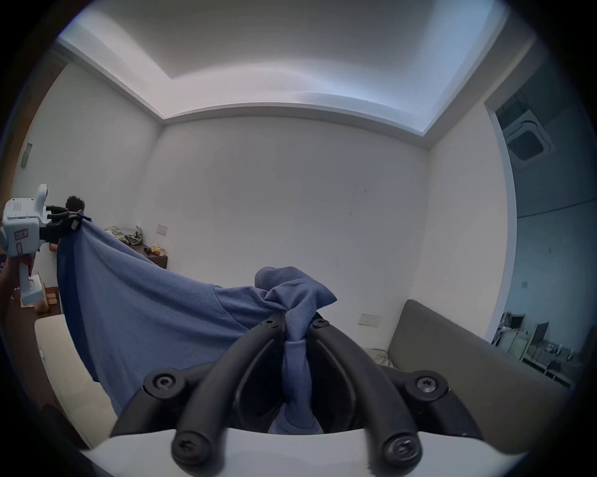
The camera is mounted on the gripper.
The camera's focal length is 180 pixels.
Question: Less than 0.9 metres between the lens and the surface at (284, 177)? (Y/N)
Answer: N

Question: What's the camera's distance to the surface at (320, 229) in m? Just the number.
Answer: 1.34

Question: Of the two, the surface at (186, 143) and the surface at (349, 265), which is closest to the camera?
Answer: surface at (349, 265)

